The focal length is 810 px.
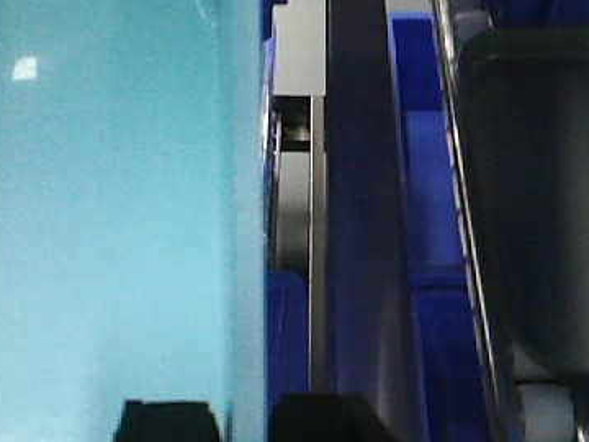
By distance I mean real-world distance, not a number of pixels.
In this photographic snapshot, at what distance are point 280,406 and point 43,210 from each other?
106 mm

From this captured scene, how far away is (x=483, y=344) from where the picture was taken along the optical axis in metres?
0.403

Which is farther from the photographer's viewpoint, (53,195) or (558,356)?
(558,356)

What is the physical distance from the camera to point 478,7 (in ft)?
1.755

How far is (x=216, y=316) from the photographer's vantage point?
0.703 feet

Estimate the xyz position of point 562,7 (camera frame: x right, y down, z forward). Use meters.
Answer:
(0.159, -0.128, 0.504)

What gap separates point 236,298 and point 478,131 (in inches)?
14.62

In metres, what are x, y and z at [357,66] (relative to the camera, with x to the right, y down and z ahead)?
(0.035, -0.087, 0.463)

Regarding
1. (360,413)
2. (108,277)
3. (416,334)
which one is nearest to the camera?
(360,413)

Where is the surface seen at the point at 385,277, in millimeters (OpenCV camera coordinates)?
(42, 26, 381)

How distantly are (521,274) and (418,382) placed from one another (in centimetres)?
9.3

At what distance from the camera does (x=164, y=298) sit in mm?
198

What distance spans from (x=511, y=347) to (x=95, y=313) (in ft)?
0.862

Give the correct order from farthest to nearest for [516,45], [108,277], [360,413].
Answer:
[516,45], [108,277], [360,413]

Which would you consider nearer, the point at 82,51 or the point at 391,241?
the point at 82,51

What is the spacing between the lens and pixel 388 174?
0.414 meters

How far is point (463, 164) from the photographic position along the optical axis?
18.04 inches

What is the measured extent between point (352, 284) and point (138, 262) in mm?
198

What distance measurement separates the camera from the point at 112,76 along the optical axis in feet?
0.648

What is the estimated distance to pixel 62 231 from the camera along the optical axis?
0.190 m

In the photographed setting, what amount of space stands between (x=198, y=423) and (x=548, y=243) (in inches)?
13.87

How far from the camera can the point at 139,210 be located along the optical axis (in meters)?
0.197

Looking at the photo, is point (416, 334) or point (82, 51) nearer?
point (82, 51)
